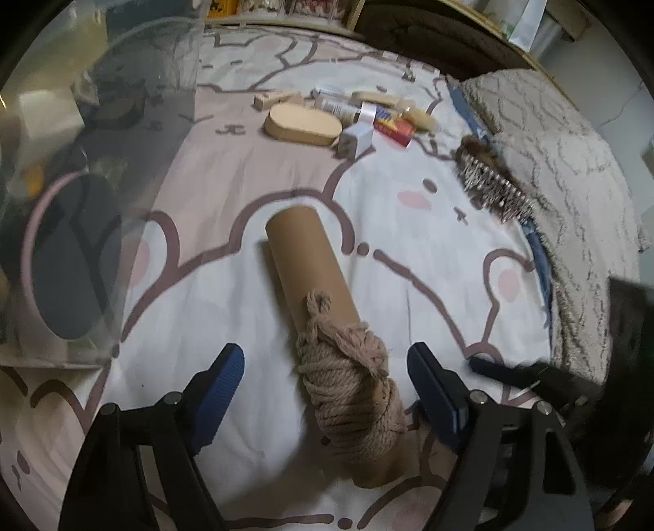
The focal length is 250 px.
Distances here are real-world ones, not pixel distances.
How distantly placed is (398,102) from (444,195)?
19.8cm

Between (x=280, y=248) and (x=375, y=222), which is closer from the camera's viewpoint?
(x=280, y=248)

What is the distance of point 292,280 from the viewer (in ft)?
0.51

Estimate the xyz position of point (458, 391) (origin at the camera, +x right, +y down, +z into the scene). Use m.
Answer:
(0.050, 0.041, 0.077)

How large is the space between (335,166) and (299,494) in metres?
0.30

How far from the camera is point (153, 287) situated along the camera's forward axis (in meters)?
0.16

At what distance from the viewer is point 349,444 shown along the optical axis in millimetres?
118

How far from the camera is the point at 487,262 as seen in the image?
245 millimetres

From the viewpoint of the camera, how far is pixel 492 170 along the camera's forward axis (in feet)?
0.87

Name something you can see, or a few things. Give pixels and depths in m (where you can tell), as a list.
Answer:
- brown cardboard tube (303, 262): 0.154 m
- grey fluffy blanket (572, 163)
- clear plastic bin (82, 163)
- cartoon-print bed sheet (429, 286): 0.220 m
- hairbrush (495, 188): 0.270 m
- oval wooden box (303, 125): 0.238 m

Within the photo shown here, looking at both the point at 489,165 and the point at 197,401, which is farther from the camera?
the point at 489,165

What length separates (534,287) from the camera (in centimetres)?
24.8

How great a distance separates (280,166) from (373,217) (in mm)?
107

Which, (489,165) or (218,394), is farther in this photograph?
(489,165)

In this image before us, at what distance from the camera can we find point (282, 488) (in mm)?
130

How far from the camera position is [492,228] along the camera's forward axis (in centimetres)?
26.8

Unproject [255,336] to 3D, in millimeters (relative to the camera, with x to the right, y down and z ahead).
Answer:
(-48, 39, 168)

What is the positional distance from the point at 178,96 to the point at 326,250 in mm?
235
